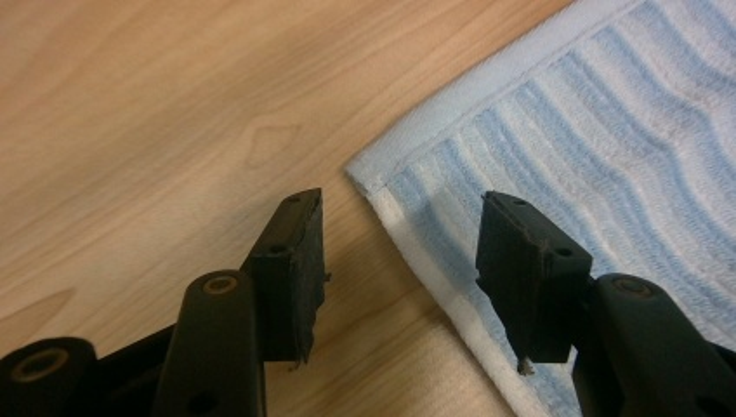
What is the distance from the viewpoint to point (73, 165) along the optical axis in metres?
0.122

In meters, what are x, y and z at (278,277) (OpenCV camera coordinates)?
(-0.017, 0.013, 0.072)

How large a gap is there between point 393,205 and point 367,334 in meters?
0.042

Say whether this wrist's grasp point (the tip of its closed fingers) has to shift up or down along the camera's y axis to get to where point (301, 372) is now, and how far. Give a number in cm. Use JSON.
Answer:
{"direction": "down", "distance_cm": 4.3}

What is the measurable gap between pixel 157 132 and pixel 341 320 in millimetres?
86

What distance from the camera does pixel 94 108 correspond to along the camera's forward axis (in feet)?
0.408

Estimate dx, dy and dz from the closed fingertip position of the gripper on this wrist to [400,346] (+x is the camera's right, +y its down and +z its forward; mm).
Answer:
(0, 36, 5)

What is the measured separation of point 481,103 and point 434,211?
41 mm

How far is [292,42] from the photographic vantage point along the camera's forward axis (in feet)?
0.427

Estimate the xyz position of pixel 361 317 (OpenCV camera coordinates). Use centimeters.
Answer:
(-0.2, 3.4, 11.9)

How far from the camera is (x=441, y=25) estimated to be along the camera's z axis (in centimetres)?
13.3

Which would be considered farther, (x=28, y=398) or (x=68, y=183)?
(x=68, y=183)

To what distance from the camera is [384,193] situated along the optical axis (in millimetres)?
125

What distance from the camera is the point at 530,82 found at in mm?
132

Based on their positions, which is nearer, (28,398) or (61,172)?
(28,398)

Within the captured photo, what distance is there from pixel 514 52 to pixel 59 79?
15.6 cm

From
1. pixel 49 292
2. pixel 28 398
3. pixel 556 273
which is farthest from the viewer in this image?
pixel 49 292

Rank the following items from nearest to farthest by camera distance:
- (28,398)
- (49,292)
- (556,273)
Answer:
1. (28,398)
2. (556,273)
3. (49,292)

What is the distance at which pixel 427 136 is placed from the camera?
12.8 centimetres

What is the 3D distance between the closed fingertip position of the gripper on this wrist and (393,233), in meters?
0.009

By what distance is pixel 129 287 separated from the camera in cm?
11.7

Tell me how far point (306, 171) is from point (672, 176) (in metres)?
0.125

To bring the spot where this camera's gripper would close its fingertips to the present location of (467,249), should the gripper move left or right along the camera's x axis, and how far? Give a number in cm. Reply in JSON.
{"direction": "right", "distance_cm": 2.3}

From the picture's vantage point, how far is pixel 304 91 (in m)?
0.128

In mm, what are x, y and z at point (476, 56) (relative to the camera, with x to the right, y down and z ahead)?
(38, -53, 132)
